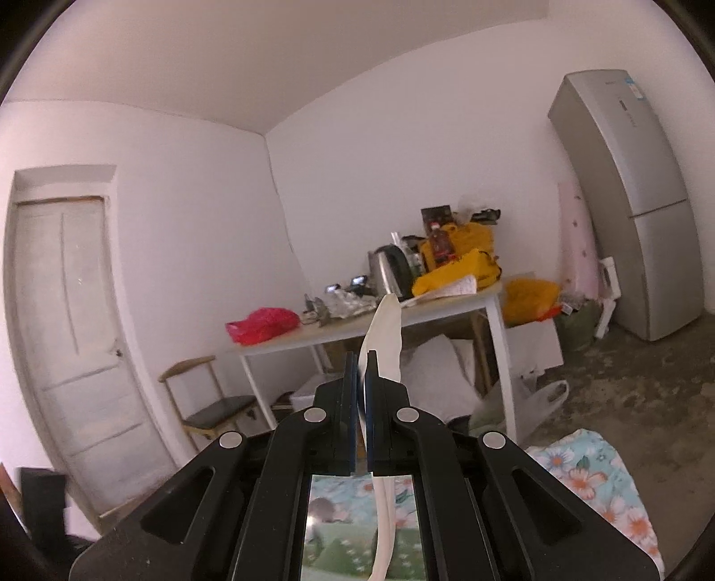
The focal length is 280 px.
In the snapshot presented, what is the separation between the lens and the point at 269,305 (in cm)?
211.1

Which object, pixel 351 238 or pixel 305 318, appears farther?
pixel 351 238

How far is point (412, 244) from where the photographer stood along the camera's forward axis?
1.87 m

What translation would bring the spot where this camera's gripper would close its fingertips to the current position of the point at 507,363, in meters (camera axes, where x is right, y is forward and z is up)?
(0.409, 0.571, -0.163)

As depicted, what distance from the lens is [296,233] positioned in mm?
2475

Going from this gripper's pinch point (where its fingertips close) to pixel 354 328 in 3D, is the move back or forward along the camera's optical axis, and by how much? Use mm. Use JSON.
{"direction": "forward", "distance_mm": 735}

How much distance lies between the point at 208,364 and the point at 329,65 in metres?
2.50

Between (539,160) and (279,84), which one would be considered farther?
(279,84)

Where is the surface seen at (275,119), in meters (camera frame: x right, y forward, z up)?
(-0.917, 2.297, 1.780)

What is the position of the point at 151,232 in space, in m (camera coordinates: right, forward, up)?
(-1.359, 1.326, 0.390)

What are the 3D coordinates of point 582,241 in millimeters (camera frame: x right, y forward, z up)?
(1444, 1383, 349)

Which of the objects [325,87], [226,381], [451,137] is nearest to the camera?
[226,381]

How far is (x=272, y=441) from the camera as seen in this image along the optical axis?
0.212 ft

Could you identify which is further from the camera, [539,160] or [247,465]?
[539,160]

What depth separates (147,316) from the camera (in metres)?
1.22

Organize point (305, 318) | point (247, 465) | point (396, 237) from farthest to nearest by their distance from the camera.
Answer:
point (305, 318), point (396, 237), point (247, 465)

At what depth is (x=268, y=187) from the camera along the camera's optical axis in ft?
7.92

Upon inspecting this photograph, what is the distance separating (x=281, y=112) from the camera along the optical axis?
2.22m

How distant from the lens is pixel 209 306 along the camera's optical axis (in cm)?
162.9

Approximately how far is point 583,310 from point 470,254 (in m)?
1.18

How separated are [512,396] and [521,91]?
213.2 centimetres

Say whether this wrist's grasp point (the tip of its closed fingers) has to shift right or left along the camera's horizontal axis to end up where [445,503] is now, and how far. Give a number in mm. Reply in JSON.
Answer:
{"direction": "right", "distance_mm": 16}

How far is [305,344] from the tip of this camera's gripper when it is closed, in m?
0.90

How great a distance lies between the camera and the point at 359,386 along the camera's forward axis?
0.10 metres

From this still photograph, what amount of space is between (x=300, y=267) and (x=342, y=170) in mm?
963

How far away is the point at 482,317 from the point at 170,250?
6.489 ft

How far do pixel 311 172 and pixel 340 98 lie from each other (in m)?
0.77
